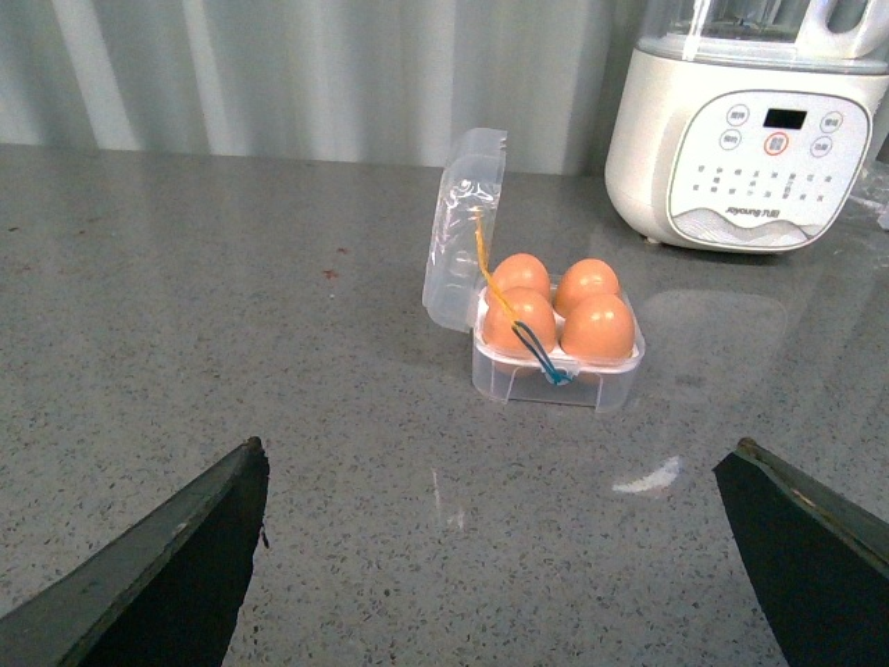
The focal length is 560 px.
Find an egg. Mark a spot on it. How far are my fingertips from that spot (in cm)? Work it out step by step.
Where the fingertips would meet: at (492, 458), depth ≈ 10.2 cm
Egg: at (591, 277), depth ≈ 34.9 cm
Ahead = object depth − fingertip depth = 34.9 − 10.2 = 24.7 cm
Right of the fingertips ≈ 8.4 cm
Down from the fingertips ≈ -6.2 cm
Total distance = √(ahead² + right² + down²) = √(24.7² + 8.4² + (-6.2)²) = 26.8 cm
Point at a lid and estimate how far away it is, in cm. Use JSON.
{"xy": [464, 188], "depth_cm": 31.5}
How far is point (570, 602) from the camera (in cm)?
22.5
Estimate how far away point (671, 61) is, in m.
0.463
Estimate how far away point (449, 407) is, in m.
0.325
